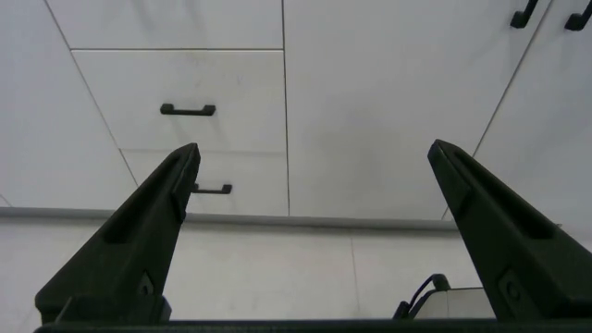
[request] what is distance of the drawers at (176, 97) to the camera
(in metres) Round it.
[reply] 0.56 metres
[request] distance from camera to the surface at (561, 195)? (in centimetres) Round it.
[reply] 68 centimetres
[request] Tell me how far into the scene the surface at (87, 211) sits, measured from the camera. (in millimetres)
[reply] 863 millimetres
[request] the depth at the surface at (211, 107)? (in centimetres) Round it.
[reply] 56 centimetres
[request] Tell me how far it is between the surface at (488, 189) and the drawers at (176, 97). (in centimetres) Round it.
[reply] 56 centimetres
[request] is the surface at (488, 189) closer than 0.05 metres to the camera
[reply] Nope
